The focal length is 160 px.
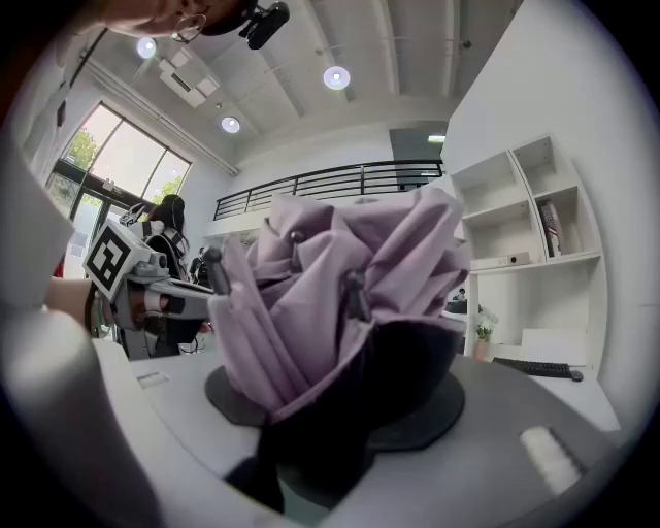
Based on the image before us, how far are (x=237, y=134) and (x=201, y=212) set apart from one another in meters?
2.984

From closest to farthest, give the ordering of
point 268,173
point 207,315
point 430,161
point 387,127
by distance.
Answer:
point 207,315 < point 430,161 < point 387,127 < point 268,173

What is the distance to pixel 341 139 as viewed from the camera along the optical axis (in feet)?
10.640

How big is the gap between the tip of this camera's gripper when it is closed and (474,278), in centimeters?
101.6

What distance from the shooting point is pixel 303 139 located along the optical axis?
3.602 meters

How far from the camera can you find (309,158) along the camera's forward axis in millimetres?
3416

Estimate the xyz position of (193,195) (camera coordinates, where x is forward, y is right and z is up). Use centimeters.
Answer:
(345.0, -405.5, 188.0)

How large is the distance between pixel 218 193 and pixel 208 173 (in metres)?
0.707

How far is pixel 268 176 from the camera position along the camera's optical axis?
3.756m

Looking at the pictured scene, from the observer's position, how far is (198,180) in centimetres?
352.1

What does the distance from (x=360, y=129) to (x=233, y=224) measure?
405.6cm

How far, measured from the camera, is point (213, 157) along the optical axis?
3.681 metres

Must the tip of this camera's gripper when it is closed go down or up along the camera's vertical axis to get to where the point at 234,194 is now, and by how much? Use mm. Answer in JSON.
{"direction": "up", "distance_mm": 2053}

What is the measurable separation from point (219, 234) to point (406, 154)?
5.211 m

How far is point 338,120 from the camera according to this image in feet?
11.070

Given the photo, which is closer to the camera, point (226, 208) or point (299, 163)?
point (299, 163)

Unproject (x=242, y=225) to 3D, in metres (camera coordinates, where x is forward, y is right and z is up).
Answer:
(3.549, -2.248, 0.867)

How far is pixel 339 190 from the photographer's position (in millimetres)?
2987

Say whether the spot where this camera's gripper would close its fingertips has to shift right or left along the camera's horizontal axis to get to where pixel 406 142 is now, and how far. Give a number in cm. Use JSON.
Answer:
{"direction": "right", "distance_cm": 171.4}

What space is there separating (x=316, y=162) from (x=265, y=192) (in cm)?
150.9

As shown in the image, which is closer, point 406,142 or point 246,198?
point 406,142

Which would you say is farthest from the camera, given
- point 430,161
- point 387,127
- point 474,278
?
point 387,127

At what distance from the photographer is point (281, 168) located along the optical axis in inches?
144.06

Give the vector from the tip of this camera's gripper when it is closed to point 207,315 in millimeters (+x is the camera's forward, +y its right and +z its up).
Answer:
(46, -143, -14)

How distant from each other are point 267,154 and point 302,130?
124.7 centimetres

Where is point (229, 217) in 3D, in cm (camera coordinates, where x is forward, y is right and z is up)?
(380.5, -287.2, 119.4)

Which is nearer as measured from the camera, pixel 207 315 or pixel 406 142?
pixel 207 315
